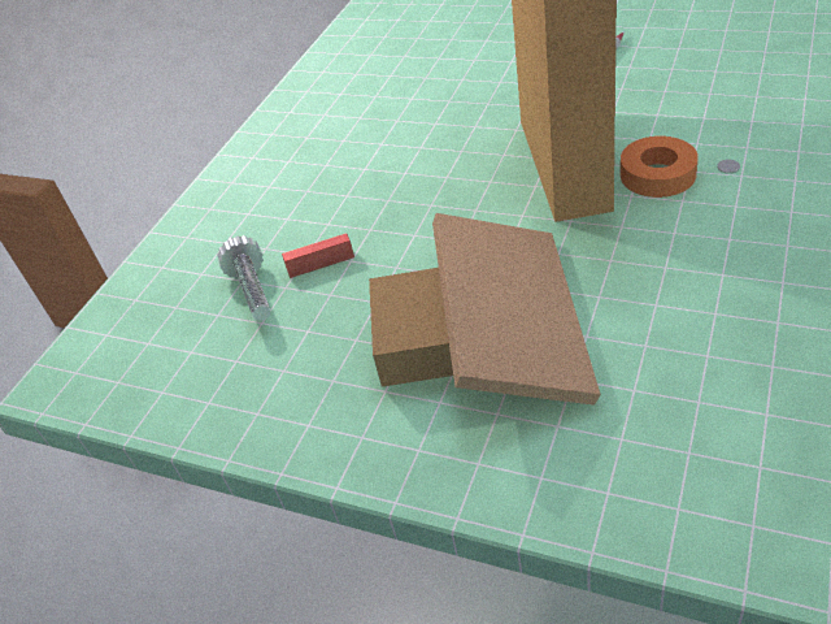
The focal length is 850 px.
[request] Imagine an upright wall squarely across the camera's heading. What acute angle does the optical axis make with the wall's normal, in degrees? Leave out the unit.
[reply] 44
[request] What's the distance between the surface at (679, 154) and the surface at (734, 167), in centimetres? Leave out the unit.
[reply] 5.0
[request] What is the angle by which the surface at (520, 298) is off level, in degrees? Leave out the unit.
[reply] 24
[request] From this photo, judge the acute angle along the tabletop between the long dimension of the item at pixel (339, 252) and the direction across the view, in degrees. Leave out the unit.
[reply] 17
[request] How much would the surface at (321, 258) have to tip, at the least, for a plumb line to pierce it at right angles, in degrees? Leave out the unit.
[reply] 89
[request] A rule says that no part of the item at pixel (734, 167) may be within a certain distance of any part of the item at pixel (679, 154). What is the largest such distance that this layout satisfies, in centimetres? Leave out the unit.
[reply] 1.9
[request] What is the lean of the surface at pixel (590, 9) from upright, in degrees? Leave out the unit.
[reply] 0
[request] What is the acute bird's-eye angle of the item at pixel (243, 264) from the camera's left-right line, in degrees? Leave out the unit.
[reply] 69
